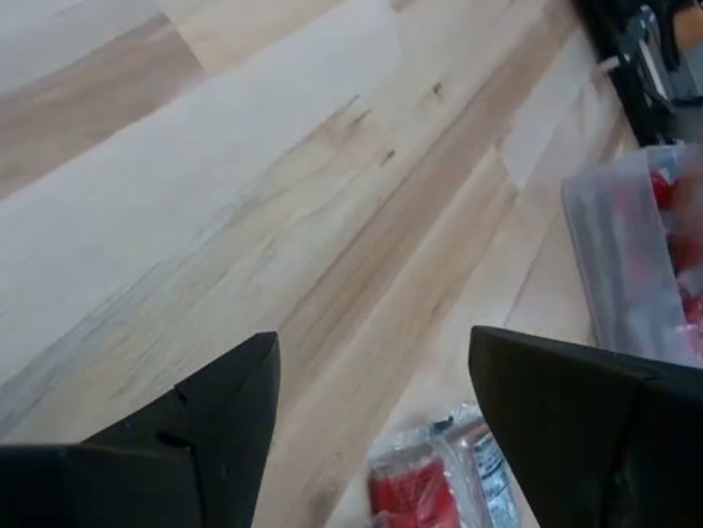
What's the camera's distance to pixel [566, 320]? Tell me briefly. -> Around 38.3 centimeters.
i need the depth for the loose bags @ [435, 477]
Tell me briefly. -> Looks like 23.1 centimeters.
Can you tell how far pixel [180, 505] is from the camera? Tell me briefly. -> Approximately 5.5 centimeters.
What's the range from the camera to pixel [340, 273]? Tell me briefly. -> 22.7 centimeters or so.
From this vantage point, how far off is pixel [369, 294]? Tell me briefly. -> About 23.9 centimeters from the camera.
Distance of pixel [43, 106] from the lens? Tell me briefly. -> 14.7 centimeters or so.
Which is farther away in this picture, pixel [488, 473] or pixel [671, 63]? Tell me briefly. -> The more distant is pixel [671, 63].
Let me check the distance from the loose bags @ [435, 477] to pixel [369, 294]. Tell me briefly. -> Best guess: 9.4 centimeters.
